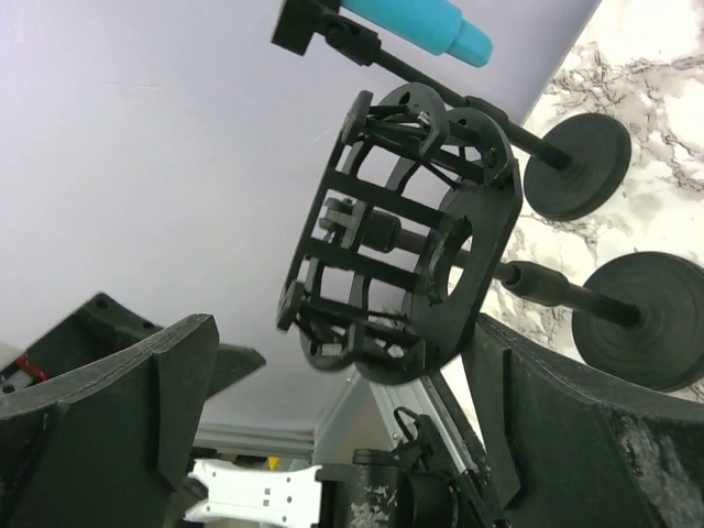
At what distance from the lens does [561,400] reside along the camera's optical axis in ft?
0.253

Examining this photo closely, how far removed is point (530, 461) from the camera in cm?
9.1

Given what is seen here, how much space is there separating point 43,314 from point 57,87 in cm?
28.5

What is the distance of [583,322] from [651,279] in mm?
66

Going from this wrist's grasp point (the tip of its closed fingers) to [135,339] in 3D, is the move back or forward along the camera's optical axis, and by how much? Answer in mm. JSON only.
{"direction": "forward", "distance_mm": 124}

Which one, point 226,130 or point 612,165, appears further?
point 226,130

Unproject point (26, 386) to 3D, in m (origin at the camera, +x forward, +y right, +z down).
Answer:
(0.233, -0.179, 0.066)

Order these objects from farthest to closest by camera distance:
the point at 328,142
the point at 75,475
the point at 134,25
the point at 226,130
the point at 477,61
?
the point at 328,142
the point at 226,130
the point at 134,25
the point at 477,61
the point at 75,475

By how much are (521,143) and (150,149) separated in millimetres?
387

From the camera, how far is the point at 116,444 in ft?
0.281

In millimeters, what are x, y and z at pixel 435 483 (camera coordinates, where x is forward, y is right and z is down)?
(432, 81, 218)

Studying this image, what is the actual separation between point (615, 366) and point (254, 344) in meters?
0.476

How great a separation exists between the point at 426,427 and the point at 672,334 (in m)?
0.287

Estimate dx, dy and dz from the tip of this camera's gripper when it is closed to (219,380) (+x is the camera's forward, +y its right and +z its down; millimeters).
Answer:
(127, -81, 53)

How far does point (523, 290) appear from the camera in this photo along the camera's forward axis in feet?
0.878

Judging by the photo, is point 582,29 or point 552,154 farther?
point 582,29

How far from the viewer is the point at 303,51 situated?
12.31 inches

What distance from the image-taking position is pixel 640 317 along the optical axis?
0.328 metres

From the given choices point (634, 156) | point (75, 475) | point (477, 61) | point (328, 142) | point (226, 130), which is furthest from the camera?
point (328, 142)

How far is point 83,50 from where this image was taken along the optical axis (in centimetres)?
41.2

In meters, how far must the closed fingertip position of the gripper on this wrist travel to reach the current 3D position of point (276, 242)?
0.435

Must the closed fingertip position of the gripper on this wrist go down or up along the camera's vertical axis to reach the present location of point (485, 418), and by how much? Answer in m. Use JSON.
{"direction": "down", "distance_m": 0.024}

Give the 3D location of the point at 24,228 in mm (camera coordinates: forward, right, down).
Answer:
(484, -375, -43)

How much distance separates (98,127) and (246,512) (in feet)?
1.399

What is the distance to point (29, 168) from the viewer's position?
0.453 m

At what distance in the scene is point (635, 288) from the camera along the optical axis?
33.8 centimetres
